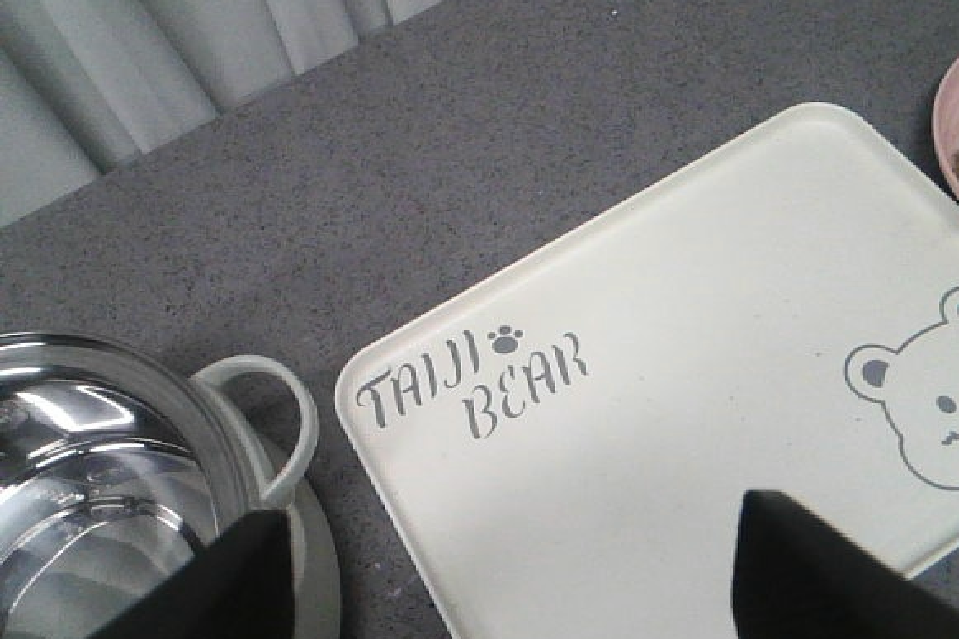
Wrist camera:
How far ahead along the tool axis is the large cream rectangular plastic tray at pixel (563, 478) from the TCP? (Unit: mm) 292 millimeters.
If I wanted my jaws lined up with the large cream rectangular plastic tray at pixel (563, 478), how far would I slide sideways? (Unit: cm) 3.5 centimeters right.
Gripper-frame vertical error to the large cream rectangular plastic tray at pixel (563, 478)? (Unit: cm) 16.2 centimeters down.
